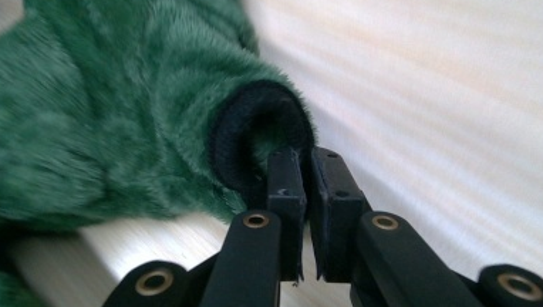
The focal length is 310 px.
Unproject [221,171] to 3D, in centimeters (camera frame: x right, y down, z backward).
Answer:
(-1.5, 0.5, -9.0)

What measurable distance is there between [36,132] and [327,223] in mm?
108

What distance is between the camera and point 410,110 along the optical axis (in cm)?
13.5

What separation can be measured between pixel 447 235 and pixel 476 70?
0.251 feet

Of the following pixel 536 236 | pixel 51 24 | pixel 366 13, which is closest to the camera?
pixel 536 236

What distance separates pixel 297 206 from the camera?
0.241 ft

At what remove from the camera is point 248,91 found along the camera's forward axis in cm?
9.2

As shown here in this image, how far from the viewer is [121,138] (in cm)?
11.1

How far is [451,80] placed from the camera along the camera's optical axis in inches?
5.39

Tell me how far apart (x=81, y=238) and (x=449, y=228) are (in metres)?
0.150

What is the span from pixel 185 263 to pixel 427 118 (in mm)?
114

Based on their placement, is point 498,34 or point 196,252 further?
point 498,34

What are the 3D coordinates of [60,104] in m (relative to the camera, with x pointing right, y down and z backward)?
(-0.080, -0.019, -0.116)

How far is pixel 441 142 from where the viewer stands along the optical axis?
0.127 m

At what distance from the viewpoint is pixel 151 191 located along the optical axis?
10.2 centimetres

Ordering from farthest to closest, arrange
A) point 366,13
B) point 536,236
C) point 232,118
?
point 366,13 → point 536,236 → point 232,118

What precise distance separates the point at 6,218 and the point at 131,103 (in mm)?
57

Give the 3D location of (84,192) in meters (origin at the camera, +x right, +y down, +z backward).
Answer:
(-0.061, 0.013, -0.100)

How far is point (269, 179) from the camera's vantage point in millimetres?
80

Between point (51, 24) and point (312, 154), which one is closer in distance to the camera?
point (312, 154)

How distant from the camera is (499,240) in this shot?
111 millimetres

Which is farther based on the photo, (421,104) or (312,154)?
(421,104)

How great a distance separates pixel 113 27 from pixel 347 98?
10.6 cm
